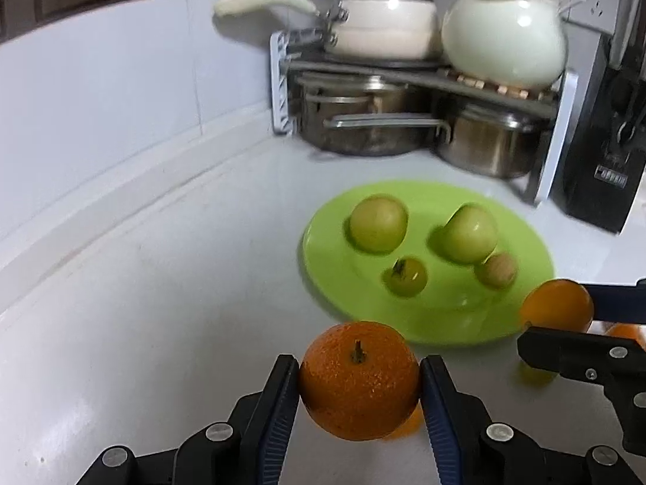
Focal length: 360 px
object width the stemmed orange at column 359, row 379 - 37 mm.
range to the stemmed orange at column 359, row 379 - 101 mm.
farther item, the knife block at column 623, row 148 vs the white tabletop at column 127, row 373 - The knife block.
